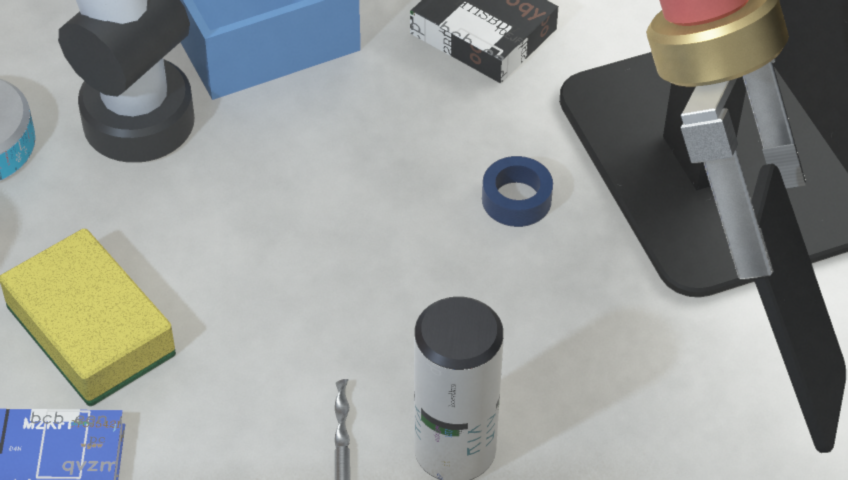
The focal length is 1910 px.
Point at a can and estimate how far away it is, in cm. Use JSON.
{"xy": [457, 387], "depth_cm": 113.1}
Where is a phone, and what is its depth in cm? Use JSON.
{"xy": [799, 312], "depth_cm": 105.4}
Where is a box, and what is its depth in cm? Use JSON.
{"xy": [485, 31], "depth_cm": 143.4}
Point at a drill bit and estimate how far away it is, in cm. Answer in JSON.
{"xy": [342, 433], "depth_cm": 123.3}
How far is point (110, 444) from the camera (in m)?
1.215
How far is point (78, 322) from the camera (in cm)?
125.3
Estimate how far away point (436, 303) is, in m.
1.141
